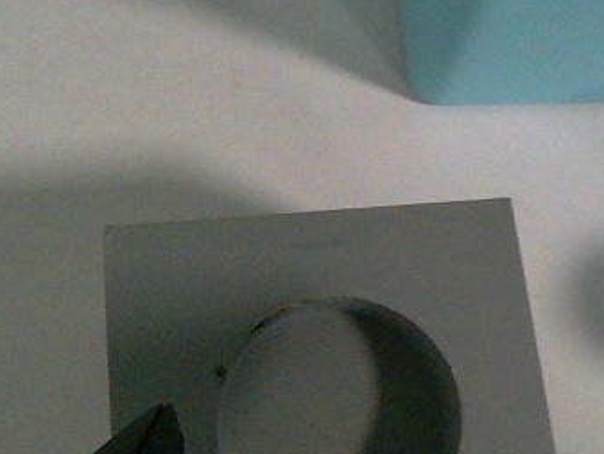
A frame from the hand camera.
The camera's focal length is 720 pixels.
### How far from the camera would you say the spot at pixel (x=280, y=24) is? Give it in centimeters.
25.9 centimeters

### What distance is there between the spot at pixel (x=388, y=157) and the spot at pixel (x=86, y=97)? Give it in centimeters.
10.1 centimeters

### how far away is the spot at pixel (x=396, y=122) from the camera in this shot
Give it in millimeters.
251 millimeters

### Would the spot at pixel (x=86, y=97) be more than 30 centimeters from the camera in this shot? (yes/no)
no

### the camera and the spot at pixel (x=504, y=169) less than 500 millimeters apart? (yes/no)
yes

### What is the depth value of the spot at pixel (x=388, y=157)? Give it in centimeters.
24.7 centimeters

